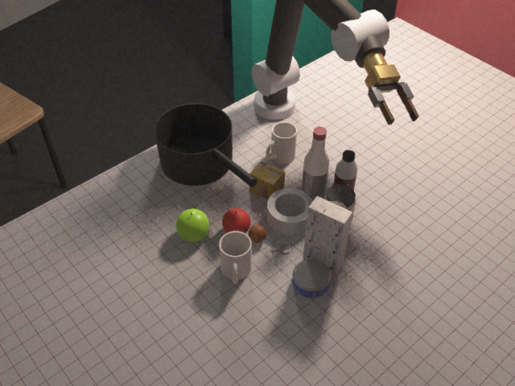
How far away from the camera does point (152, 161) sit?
1.570 m

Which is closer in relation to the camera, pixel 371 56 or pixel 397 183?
pixel 371 56

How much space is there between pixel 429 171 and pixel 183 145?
2.193ft

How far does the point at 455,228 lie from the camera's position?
1415 mm

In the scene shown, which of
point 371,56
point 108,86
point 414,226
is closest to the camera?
point 371,56

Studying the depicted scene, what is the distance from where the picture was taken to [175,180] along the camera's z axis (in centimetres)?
151.2

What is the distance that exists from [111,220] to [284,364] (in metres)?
0.560

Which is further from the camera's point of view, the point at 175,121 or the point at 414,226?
the point at 175,121

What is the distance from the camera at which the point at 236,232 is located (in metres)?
1.295

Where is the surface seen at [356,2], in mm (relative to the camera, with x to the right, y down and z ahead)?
(540, -1033, 3152)

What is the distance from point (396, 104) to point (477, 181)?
359 mm

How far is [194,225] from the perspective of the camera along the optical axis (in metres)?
1.333

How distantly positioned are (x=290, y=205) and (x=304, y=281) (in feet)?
0.831

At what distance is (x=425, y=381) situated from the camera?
45.22 inches

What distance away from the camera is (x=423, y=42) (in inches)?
77.56

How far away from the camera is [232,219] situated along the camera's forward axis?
53.27 inches

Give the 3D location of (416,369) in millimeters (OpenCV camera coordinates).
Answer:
(319, 355, 1166)
